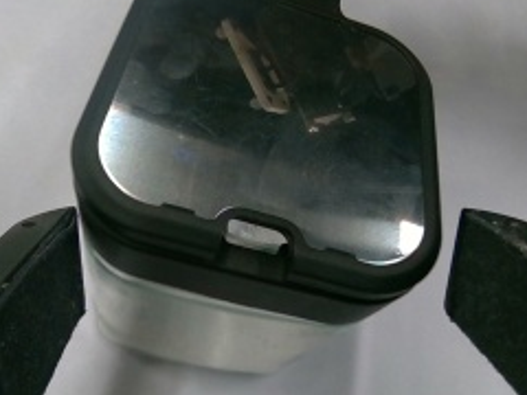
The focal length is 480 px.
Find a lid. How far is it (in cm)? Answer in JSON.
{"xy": [258, 123], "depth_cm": 10.6}
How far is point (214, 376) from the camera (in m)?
0.159
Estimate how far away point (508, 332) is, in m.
0.084
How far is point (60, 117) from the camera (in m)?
0.195
